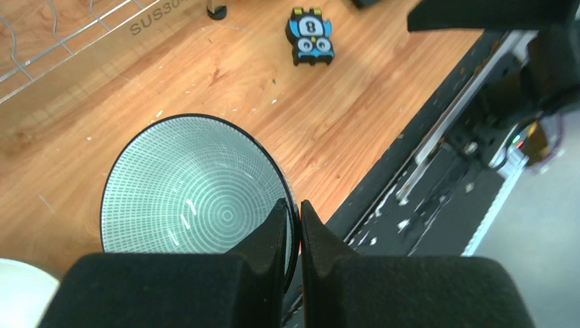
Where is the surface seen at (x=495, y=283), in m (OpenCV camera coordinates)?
(0.022, 0.013, 0.032)

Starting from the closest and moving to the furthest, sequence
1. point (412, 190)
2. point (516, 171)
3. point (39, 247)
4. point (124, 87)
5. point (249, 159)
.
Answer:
point (249, 159) → point (39, 247) → point (124, 87) → point (412, 190) → point (516, 171)

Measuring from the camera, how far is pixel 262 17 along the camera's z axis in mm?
365

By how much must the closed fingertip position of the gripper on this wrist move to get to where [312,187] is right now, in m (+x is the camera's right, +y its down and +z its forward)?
(0.021, 0.005, 0.183)

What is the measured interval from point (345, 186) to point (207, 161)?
205mm

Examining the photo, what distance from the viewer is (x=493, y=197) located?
0.379 meters

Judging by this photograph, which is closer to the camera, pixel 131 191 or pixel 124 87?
pixel 131 191

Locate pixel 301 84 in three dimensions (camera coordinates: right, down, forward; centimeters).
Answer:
(0.8, -10.0, 35.7)

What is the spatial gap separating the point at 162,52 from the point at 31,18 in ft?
0.429

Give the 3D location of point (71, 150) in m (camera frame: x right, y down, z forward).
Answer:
(-0.219, -0.016, 0.286)

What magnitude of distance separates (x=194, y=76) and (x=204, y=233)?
0.212 metres

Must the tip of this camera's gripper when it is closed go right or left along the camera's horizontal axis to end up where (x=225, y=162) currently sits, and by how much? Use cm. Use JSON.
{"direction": "left", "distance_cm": 3.9}

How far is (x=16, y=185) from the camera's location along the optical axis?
0.270 m

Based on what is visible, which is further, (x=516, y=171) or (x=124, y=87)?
(x=516, y=171)

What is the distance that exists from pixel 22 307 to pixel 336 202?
29.9cm

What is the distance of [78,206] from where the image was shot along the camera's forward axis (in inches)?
10.91

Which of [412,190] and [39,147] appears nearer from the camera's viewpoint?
[39,147]

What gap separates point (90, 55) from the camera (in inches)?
9.61

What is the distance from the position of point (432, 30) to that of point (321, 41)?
19.5 cm

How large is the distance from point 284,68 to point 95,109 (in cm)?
20.8

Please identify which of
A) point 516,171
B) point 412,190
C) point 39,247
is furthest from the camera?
point 516,171

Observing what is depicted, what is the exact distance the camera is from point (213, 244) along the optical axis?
0.180 metres

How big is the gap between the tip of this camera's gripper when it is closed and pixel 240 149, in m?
0.041

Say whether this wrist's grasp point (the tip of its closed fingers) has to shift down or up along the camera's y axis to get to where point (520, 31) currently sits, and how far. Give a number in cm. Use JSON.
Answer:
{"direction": "up", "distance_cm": 9.3}

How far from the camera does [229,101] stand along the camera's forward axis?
0.332 metres

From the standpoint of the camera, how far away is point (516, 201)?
387 millimetres

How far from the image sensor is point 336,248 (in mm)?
84
